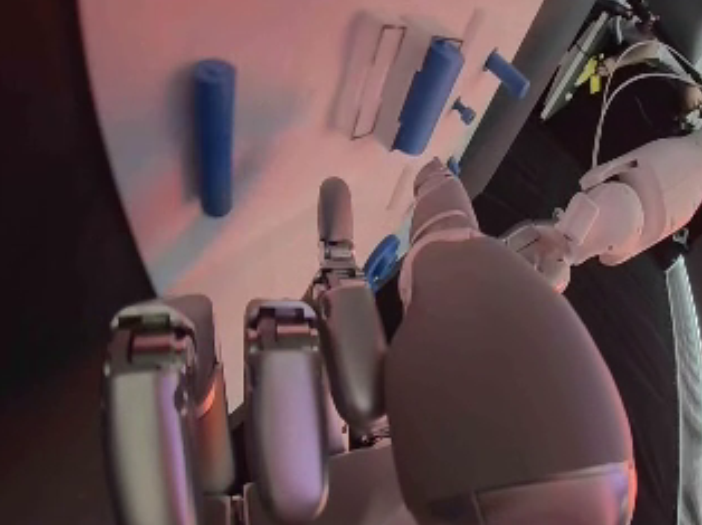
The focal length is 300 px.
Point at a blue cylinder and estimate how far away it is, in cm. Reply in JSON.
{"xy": [215, 81], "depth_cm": 7.5}
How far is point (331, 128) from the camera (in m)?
0.157
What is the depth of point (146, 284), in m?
0.112
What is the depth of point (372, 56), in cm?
12.6
